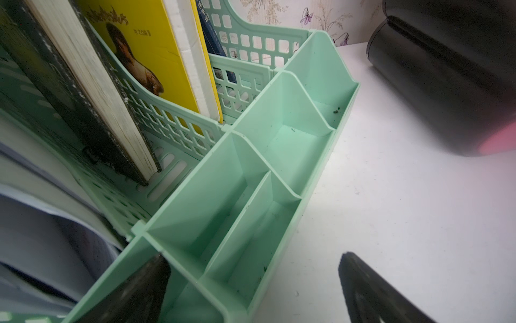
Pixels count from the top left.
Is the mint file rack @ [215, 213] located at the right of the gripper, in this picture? No.
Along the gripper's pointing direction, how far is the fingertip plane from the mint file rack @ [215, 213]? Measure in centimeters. 5.4
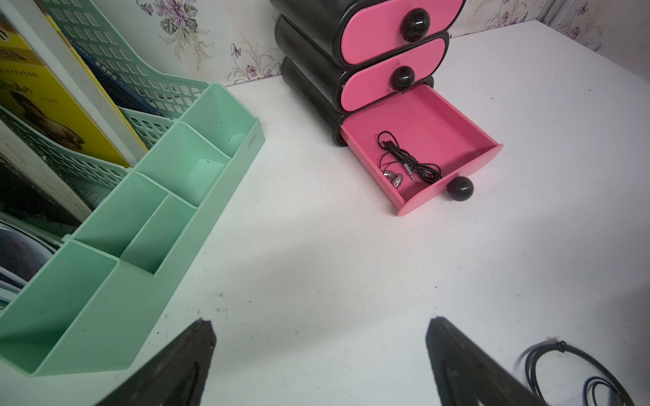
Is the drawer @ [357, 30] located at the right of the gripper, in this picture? Yes.
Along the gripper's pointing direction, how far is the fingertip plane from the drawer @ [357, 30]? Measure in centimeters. 22.1
